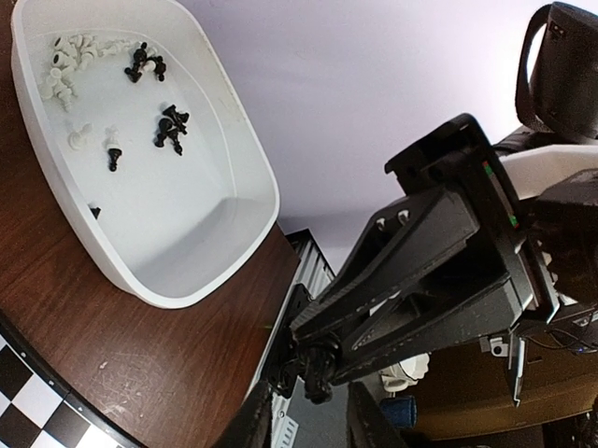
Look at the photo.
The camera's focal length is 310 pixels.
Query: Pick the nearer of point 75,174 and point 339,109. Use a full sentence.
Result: Between point 75,174 and point 339,109, the one more in the foreground is point 75,174.
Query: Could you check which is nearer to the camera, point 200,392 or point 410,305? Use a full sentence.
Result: When point 200,392 and point 410,305 are compared by distance to the camera, the closer is point 410,305.
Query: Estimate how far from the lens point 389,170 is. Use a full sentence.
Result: Point 389,170 sits 154 mm from the camera.
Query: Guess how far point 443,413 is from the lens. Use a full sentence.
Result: Seen from the camera, point 443,413 lies at a depth of 1908 mm.
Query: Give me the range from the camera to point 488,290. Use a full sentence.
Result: Point 488,290 is at a depth of 102 mm.
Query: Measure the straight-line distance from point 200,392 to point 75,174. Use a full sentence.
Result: The distance separating point 200,392 and point 75,174 is roughly 272 mm.
